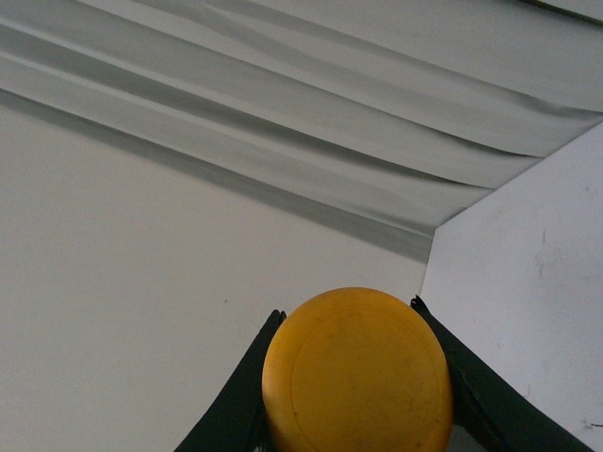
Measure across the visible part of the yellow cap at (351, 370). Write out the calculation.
Actual size ≈ 3.5 cm
Edge pixels: (264, 370), (447, 370)
Apparent size = 447 − 264 = 183 px
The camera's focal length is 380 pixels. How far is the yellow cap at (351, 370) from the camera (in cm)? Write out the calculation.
Distance from the camera = focal length × actual size / apparent size = 380 × 3.5 / 183 = 7.3 cm
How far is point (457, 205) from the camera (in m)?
0.770
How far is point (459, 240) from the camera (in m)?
0.761
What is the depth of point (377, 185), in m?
0.758
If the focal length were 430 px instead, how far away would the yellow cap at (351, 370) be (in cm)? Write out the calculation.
Distance from the camera = focal length × actual size / apparent size = 430 × 3.5 / 183 = 8.2 cm
